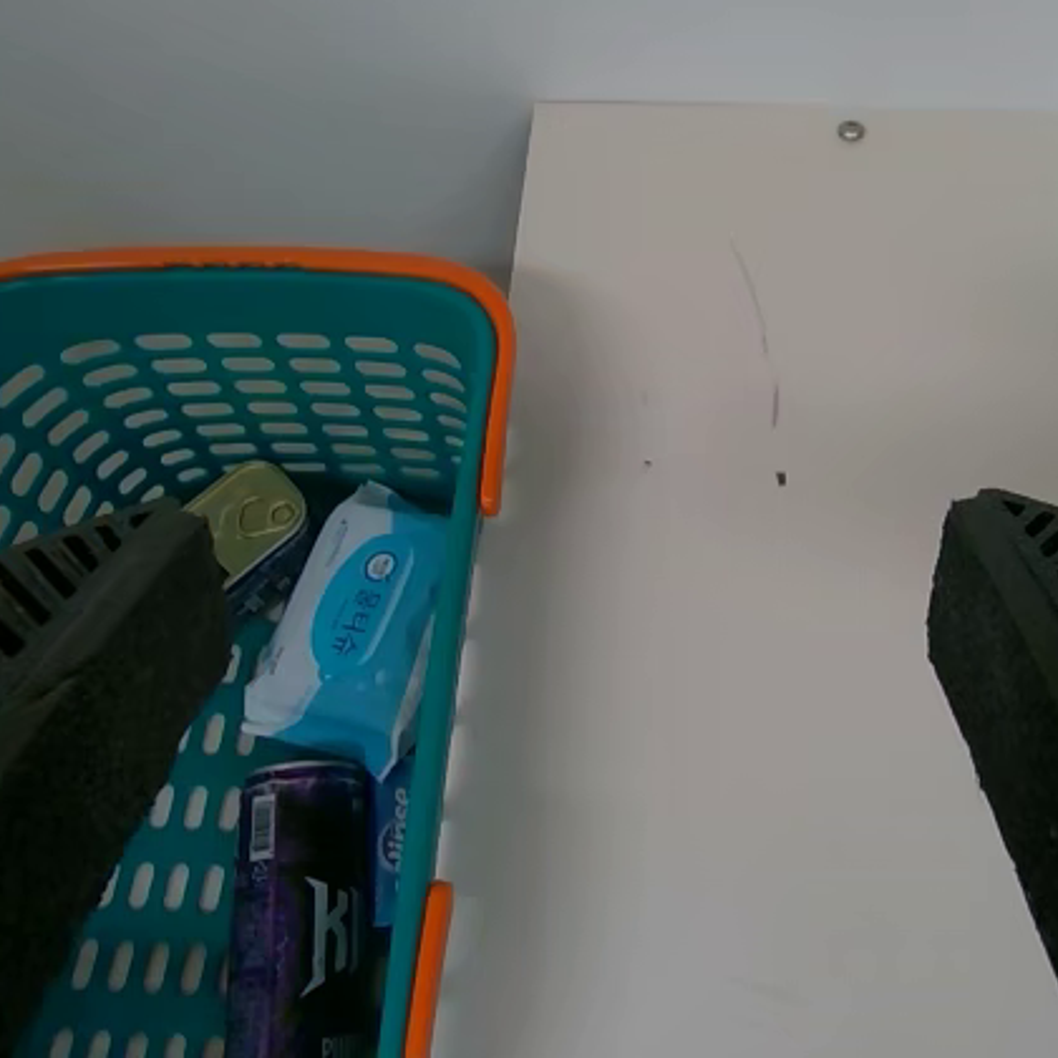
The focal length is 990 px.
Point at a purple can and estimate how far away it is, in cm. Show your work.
Position in the image: (303, 870)
Opposite edges: (233, 909), (369, 909)
Size in pixels = 369 - 233 = 136 px
Actual size: about 5.8 cm
Depth = focal length * actual size / size in pixels = 990 * 5.8 / 136 = 42.2 cm
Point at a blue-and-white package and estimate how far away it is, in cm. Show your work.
Position in the image: (336, 686)
Opposite edges: (317, 747), (403, 500)
Size in pixels = sqrt((403 - 317)^2 + (747 - 500)^2) = 262 px
Actual size: about 13.5 cm
Depth = focal length * actual size / size in pixels = 990 * 13.5 / 262 = 51.0 cm
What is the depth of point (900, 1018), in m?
0.327
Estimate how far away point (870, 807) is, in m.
0.360
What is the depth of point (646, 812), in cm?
36.1
